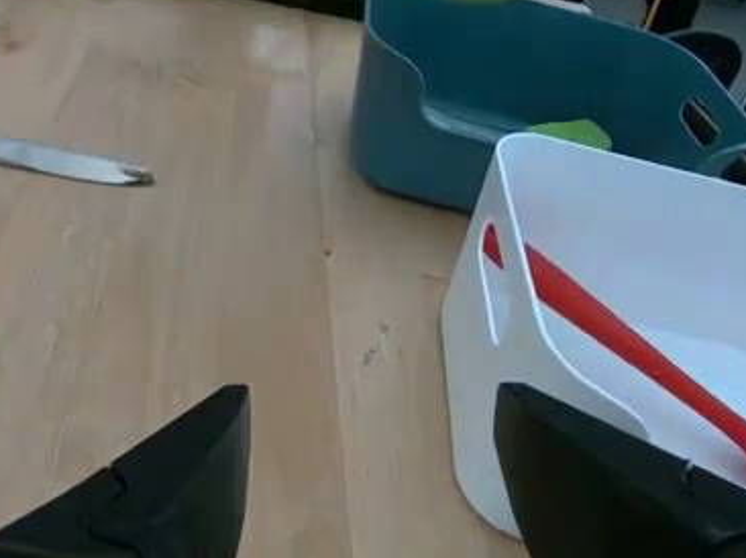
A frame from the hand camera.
Align with the red spoon at [671, 379]: left or right? Right
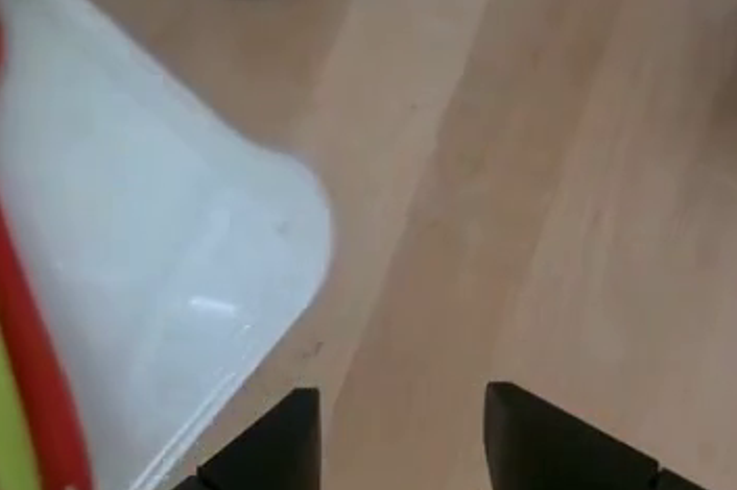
Align with the white tray at [184, 263]: left or right? Left
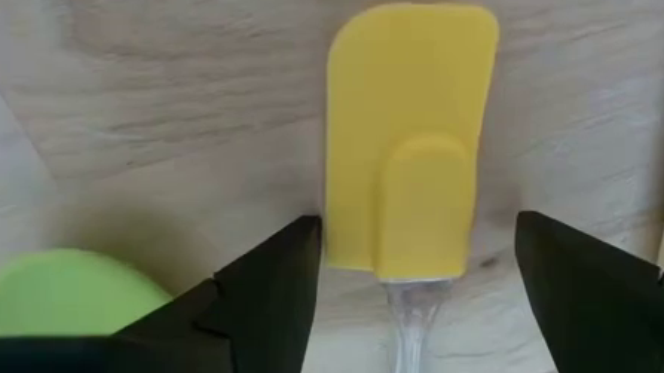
Align with the green spatula at [69, 294]: left or right? Left
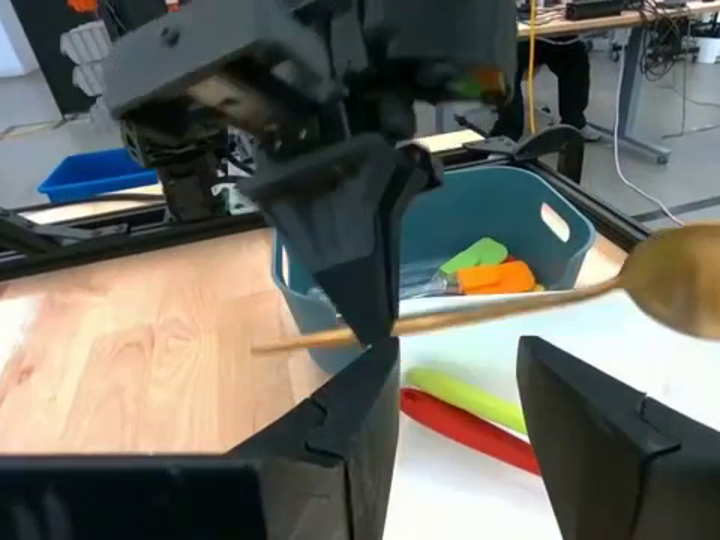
Align with the orange spatula at [495, 278]: left or right? Right
